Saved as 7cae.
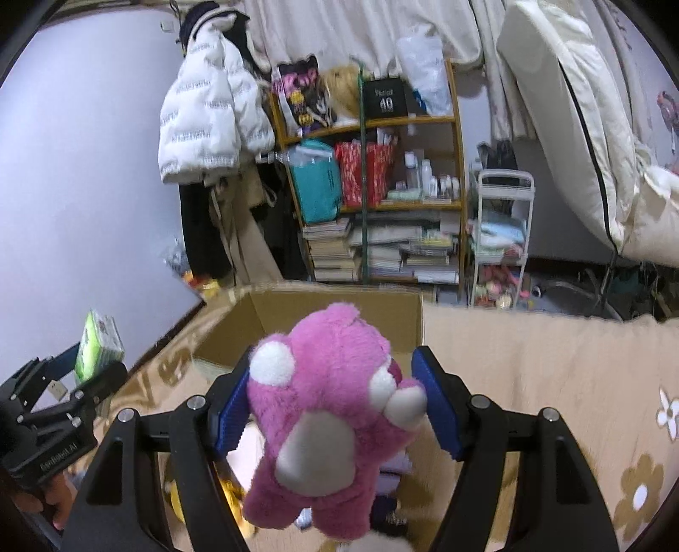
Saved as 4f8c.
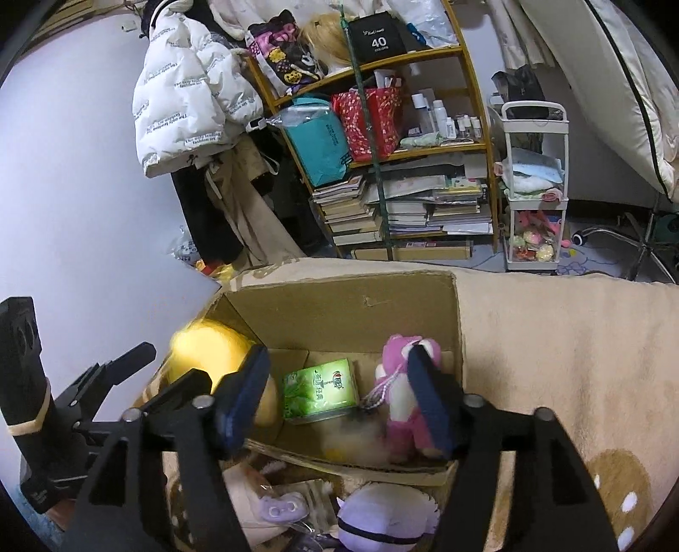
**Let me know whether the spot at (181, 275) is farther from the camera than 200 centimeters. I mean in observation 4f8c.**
nope

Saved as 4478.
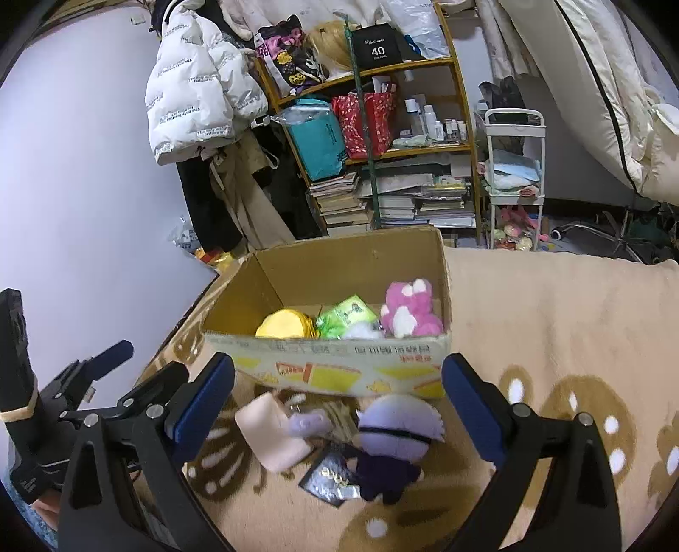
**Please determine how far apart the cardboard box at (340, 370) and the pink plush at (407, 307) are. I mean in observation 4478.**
10.1 centimeters

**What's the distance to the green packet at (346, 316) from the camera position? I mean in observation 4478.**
30.9 centimeters

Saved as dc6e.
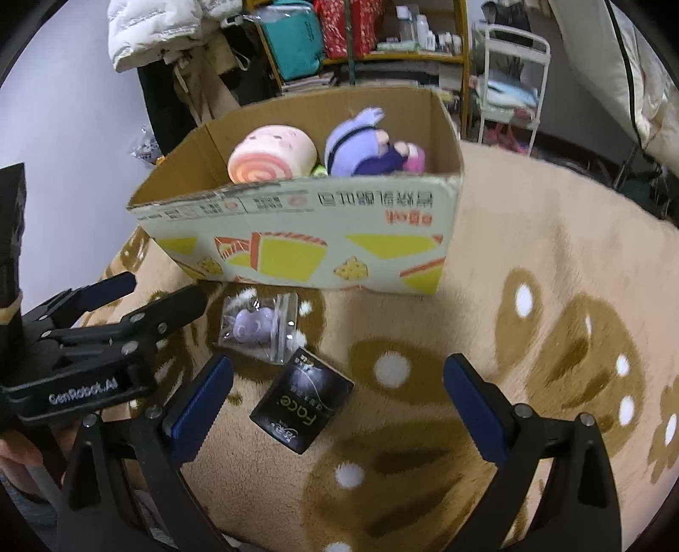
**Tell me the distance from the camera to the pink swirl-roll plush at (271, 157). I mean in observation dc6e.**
20.4 centimeters

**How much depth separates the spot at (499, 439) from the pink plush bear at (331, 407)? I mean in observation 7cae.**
2.5 centimeters

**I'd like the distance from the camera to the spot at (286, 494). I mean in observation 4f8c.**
16.2 centimeters

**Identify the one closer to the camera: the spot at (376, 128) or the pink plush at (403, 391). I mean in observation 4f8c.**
the pink plush at (403, 391)

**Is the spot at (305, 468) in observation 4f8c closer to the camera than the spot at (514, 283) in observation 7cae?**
yep

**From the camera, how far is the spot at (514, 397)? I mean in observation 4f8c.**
18.5 centimeters

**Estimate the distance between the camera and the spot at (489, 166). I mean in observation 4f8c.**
68.9 centimeters

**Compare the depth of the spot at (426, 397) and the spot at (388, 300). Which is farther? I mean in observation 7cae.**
the spot at (388, 300)

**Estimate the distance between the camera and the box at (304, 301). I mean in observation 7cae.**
34.9 centimeters

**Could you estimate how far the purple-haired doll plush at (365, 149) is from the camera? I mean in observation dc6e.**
16.8 centimeters

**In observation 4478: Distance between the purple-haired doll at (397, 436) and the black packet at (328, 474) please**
7.4 centimeters

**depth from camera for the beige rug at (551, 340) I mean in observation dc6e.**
15.5 centimeters

